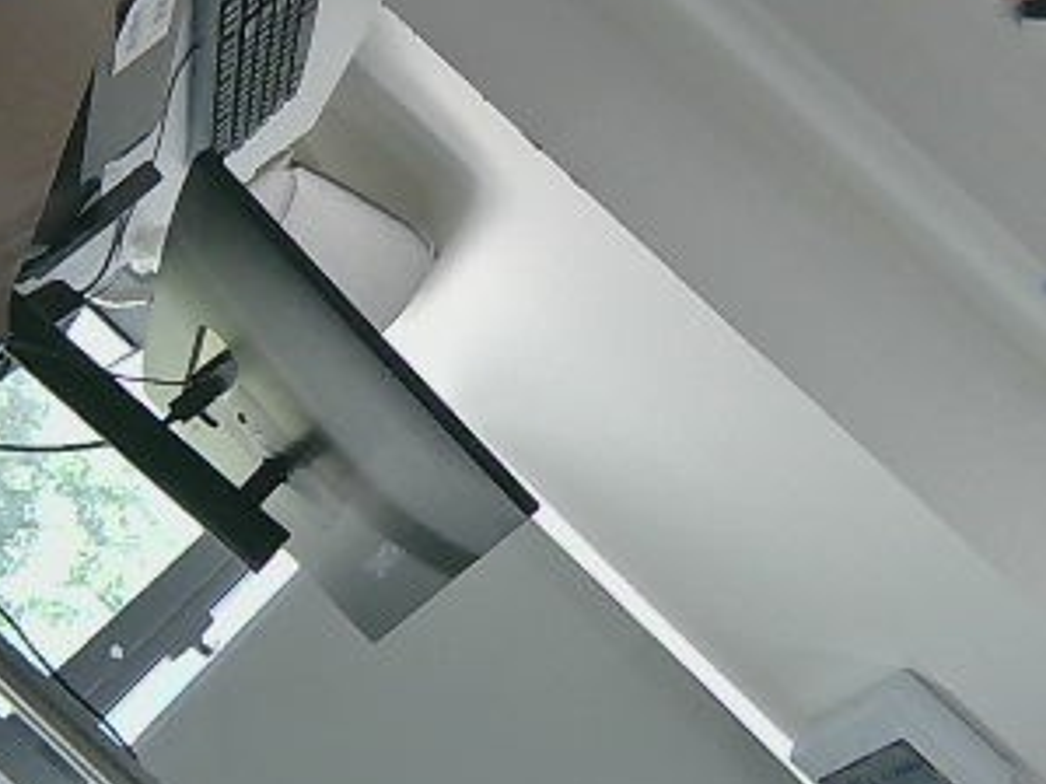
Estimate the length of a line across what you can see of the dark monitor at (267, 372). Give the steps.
True span ≈ 30.6 cm
Edges: (162, 259), (453, 571)
Span in pixels = √((453 − 162)² + (571 − 259)²) = 427 px
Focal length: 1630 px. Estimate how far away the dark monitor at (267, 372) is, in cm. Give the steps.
Depth = focal length × true span ÷ span in pixels = 1630 × 30.6 ÷ 427 = 116.8 cm
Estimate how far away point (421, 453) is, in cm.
106.8
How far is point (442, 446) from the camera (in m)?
1.040
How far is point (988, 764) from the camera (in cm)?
255.8
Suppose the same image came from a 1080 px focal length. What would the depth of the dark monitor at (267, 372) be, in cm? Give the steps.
Depth = focal length × true span ÷ span in pixels = 1080 × 30.6 ÷ 427 = 77.4 cm
